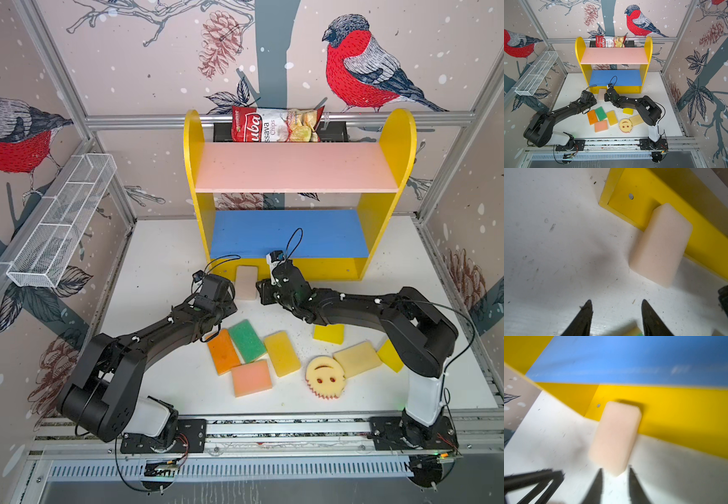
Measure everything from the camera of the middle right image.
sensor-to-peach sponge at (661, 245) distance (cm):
15
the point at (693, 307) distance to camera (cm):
21
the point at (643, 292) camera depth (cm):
17
